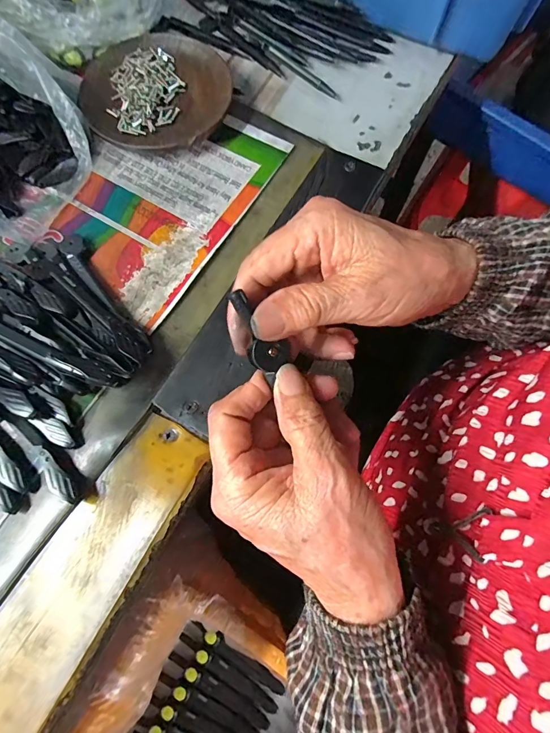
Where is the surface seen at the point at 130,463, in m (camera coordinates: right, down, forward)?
(-0.083, 0.056, 0.217)

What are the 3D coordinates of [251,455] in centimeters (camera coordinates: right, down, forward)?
(-1.1, 4.1, 17.7)

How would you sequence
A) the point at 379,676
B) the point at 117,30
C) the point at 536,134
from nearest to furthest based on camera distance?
the point at 379,676, the point at 117,30, the point at 536,134

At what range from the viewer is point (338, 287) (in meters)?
0.17

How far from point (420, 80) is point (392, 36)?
54mm

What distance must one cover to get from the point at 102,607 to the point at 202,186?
10.82 inches

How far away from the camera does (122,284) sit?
25.8 cm

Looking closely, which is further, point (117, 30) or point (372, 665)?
point (117, 30)

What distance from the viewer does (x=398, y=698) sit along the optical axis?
15.7 centimetres

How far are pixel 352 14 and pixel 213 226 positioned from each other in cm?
24.5

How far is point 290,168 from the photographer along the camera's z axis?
29.1 centimetres

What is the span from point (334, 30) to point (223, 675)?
0.66 m

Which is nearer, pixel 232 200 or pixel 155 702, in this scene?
pixel 232 200

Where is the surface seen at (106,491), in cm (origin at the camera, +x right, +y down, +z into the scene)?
(-9.4, 7.0, 21.2)

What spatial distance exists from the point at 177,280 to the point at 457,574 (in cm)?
24.8

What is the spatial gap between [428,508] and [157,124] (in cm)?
34.7

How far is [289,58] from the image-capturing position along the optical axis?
0.33m

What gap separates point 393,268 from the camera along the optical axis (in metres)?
0.17

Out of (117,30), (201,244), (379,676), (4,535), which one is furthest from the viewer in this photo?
(117,30)

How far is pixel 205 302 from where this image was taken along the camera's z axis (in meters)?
0.25

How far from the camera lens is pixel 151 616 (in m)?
0.31

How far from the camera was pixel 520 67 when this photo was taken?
515 millimetres

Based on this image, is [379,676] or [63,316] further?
[63,316]
